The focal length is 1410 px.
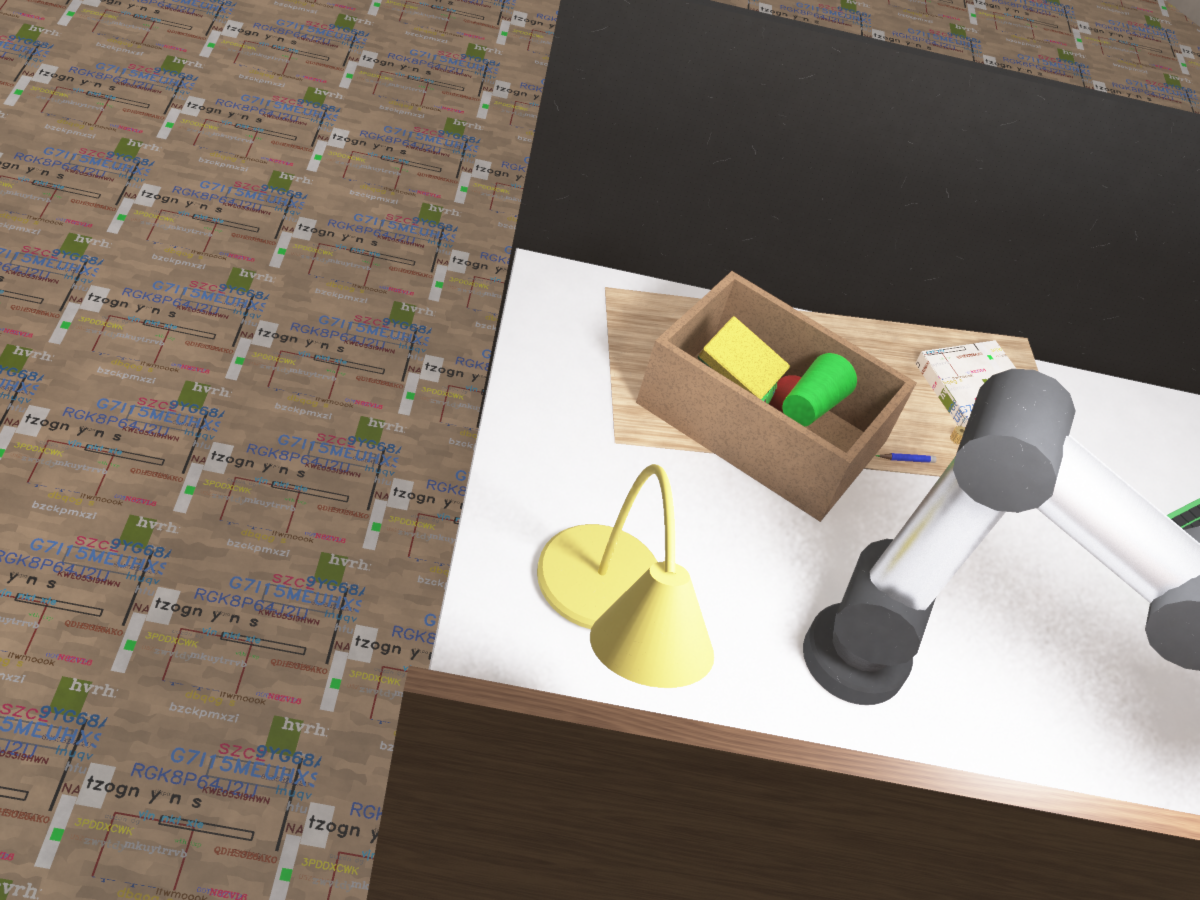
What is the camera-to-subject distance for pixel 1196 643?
139.1cm

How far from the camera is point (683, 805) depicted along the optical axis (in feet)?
3.300

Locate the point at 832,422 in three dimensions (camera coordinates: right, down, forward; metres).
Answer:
(0.327, -0.039, 1.985)

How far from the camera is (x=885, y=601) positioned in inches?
61.72

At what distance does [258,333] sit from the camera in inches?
116.08

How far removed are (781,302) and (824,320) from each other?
201mm

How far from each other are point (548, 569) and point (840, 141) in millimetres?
1003

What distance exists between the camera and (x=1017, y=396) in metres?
1.386

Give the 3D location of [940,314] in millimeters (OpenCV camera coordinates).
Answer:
(618, -246, 2562)

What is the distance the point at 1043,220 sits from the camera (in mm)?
2391

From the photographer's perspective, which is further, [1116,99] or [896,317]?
[896,317]

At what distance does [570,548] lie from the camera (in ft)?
5.671

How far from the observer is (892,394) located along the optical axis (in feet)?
6.294

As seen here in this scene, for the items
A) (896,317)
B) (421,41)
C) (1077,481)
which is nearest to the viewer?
(1077,481)

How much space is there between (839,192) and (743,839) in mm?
1562

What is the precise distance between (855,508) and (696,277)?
78.4 cm

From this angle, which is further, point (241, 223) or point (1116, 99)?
point (241, 223)
